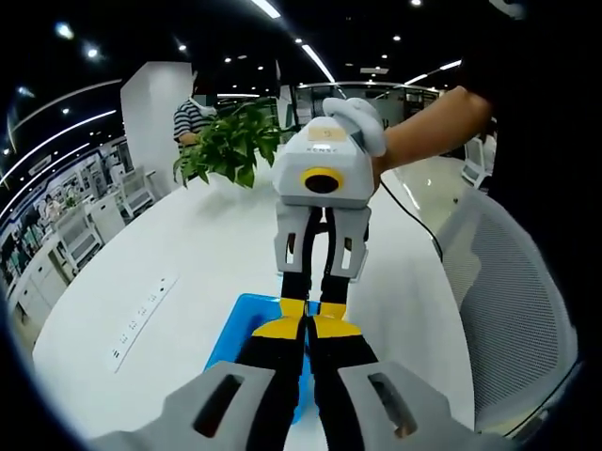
The surface at (283, 302) appears at a camera distance of 0.15 m.
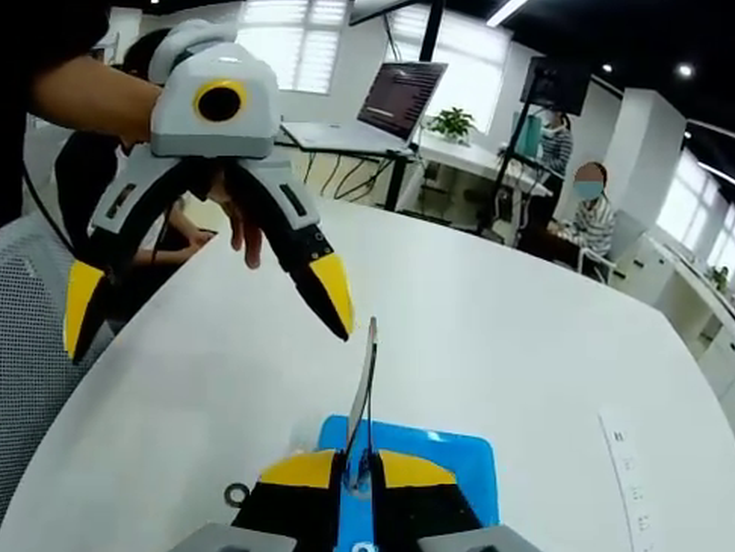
The surface at (348, 356) appears at a camera distance of 0.31 m.
